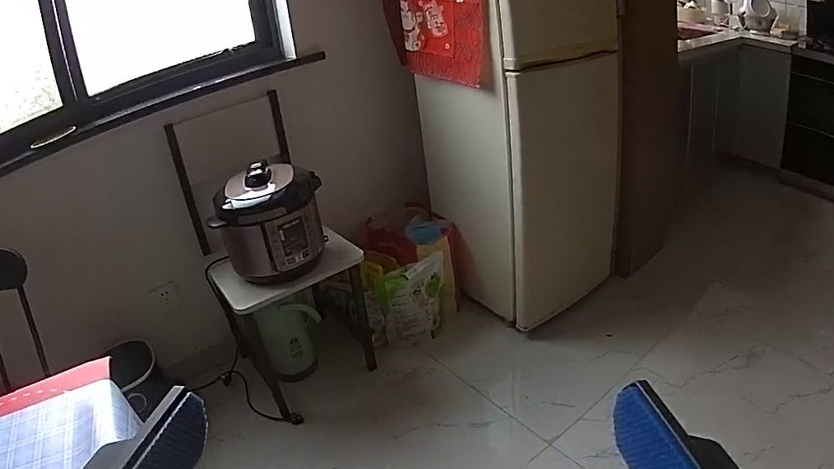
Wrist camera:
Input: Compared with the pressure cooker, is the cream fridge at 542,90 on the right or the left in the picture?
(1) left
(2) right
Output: (2) right
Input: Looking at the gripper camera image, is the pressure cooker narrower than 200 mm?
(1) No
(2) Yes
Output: (1) No
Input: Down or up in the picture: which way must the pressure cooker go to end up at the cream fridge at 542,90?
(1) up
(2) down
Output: (1) up
